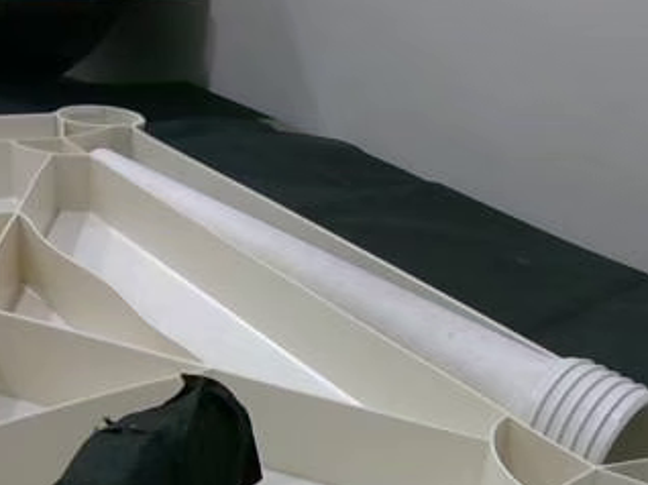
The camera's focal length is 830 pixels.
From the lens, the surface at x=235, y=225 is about 16.4 in away.
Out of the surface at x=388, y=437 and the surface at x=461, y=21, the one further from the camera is the surface at x=461, y=21.
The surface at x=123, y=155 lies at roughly 21.0 in from the camera.
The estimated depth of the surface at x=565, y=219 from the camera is 22.9 in.
